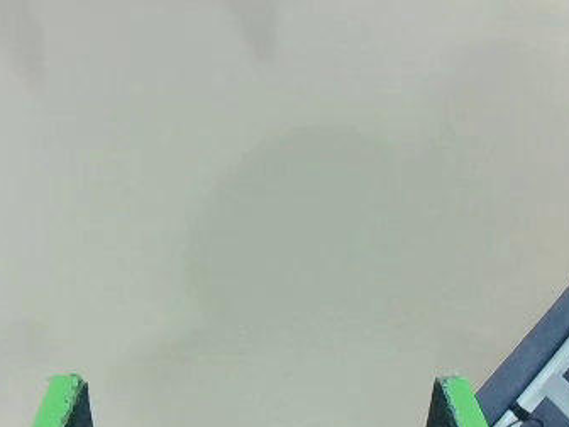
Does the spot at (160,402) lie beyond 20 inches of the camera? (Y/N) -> N.
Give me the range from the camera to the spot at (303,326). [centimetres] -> Somewhere near 28.6 centimetres.
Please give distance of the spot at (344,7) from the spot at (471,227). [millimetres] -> approx 120 millimetres
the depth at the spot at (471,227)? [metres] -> Depth: 0.288 metres.
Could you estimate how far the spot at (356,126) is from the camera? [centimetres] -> It's about 26.6 centimetres away.
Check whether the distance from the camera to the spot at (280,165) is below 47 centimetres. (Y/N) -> Y.
